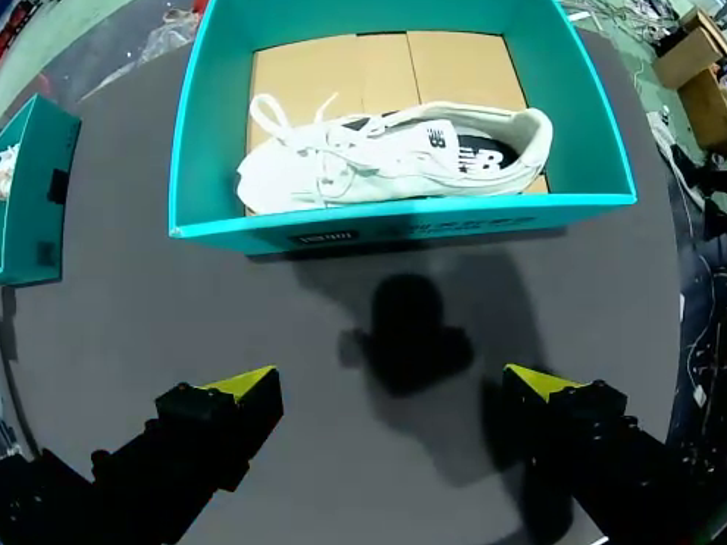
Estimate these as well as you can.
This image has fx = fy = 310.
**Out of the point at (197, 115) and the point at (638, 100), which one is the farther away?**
point at (638, 100)

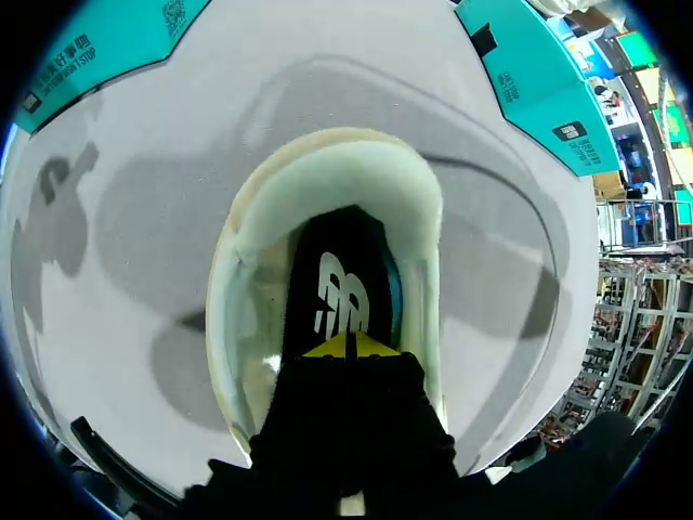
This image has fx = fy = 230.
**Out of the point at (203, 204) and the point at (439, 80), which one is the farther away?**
point at (439, 80)

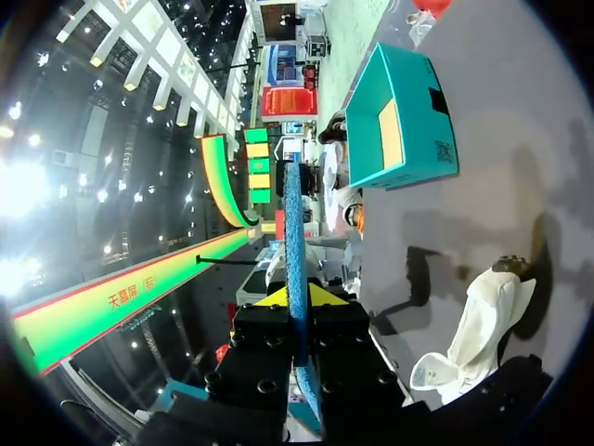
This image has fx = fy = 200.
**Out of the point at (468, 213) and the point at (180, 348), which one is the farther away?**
point at (180, 348)

